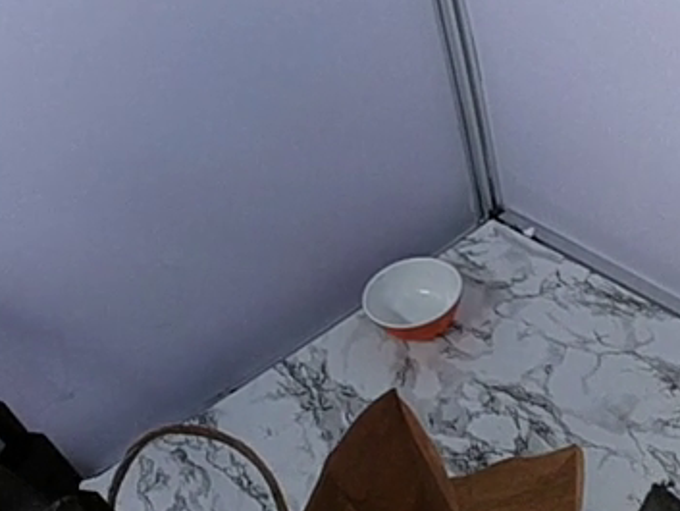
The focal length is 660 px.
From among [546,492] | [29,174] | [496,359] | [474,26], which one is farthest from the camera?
[474,26]

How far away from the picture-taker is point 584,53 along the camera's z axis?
663 millimetres

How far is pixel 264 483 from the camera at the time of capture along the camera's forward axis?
2.218ft

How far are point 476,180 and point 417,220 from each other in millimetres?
108

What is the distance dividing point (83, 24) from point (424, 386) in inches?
20.57

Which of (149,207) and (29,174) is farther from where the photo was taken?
(149,207)

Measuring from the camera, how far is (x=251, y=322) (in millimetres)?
840

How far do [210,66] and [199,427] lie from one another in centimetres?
40.9

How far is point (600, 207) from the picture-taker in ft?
2.548

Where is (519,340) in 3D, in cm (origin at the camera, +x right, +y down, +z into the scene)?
(20.3, 9.8, 73.7)

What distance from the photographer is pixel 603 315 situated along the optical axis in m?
0.724

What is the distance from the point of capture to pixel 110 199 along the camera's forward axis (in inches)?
26.79

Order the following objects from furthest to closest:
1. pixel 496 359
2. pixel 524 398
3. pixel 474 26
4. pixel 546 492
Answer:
1. pixel 474 26
2. pixel 496 359
3. pixel 524 398
4. pixel 546 492

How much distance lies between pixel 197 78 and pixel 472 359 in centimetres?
43.3

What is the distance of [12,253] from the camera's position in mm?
643

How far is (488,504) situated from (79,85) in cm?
54.0

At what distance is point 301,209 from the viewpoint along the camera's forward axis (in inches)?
32.08

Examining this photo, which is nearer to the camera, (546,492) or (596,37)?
(546,492)

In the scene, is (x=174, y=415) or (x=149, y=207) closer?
(x=149, y=207)

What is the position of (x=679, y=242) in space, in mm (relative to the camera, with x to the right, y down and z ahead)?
(380, -10, 680)

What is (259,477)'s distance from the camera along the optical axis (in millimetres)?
687

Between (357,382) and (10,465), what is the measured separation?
574 millimetres

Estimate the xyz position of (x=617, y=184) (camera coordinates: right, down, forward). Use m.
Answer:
(0.323, -0.080, 0.725)
